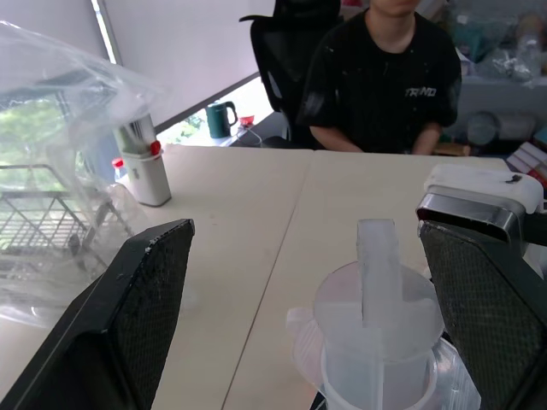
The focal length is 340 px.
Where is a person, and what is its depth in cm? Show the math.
Location: (385, 76)
Edge pixels: (308, 72), (461, 79)
Span in pixels = √((461 − 308)² + (79 − 72)²) = 153 px
True span ≈ 47.1 cm
Distance from the camera = focal length × true span / span in pixels = 340 × 47.1 / 153 = 104.7 cm
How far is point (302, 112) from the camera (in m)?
1.078
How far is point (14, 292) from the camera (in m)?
0.350
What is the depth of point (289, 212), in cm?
56.0
